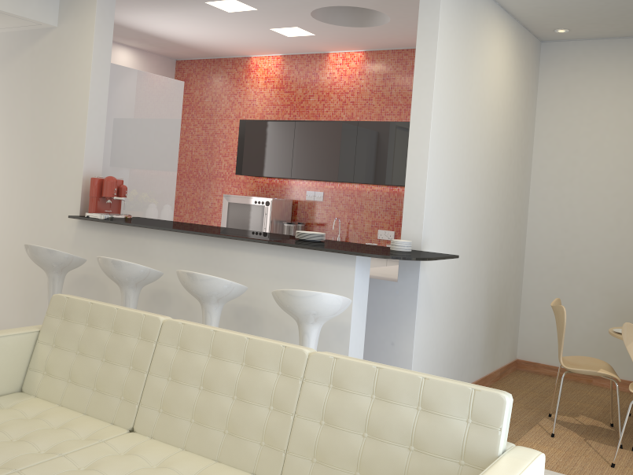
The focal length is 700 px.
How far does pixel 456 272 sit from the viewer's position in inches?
207

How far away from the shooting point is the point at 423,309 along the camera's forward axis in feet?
15.8

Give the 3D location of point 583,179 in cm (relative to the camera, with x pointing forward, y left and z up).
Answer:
(648, -250, 54)

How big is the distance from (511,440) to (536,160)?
2.97m

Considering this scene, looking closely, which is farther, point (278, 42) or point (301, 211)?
point (301, 211)

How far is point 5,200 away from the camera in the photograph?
6115mm

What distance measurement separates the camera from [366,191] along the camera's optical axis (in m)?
7.71

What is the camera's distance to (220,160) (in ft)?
29.0

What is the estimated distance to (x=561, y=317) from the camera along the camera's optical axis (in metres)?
4.91

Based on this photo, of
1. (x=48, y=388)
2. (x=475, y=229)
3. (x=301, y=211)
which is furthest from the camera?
(x=301, y=211)

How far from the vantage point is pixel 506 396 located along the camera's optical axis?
2336 millimetres

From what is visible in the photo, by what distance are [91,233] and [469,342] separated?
10.3ft

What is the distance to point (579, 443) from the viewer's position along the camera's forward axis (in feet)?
15.7

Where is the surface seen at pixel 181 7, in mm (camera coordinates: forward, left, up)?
(6459, 1280, 2174)

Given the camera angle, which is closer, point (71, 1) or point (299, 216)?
point (71, 1)

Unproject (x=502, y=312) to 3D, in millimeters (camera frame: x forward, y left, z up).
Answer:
(6340, -1682, -674)

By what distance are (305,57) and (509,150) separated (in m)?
3.06

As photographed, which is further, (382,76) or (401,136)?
(382,76)

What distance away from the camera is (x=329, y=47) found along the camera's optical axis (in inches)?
304

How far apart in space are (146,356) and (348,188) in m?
4.94

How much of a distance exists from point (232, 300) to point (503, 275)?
2712 millimetres

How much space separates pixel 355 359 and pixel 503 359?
4.20 m

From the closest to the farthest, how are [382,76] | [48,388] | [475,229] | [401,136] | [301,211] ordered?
1. [48,388]
2. [475,229]
3. [401,136]
4. [382,76]
5. [301,211]
